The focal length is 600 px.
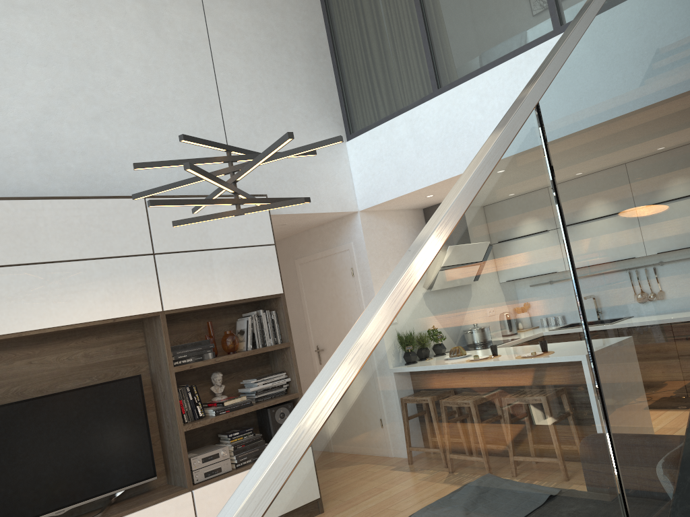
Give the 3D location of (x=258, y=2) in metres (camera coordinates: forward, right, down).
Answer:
(5.50, -0.80, -2.36)

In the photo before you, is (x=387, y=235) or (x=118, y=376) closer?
(x=118, y=376)

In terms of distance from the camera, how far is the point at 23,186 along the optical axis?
389 cm

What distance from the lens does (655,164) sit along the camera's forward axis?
50.1 inches

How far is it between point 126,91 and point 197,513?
3.05 meters

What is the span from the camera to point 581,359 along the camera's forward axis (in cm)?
92

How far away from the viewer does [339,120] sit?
19.4 feet

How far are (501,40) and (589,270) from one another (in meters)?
4.06

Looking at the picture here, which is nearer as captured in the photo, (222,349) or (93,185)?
(93,185)

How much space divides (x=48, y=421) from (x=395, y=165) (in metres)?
3.43

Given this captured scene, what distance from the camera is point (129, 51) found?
456 cm

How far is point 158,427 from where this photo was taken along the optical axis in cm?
415

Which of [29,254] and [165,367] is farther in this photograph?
[165,367]

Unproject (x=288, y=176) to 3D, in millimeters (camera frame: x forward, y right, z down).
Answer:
(5347, -510, -739)

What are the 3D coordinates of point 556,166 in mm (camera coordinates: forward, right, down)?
(985, 348, -152)

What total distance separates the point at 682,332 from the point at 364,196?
15.3 ft

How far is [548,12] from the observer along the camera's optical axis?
4.29m

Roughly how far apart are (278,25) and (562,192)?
5172mm

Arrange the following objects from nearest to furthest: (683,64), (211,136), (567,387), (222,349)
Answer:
1. (567,387)
2. (683,64)
3. (222,349)
4. (211,136)

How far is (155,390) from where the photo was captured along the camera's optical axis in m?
4.14

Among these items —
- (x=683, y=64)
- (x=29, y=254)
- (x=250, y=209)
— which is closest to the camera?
(x=683, y=64)

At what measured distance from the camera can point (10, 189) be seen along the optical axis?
12.6 feet

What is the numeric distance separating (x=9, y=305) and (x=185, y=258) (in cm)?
114
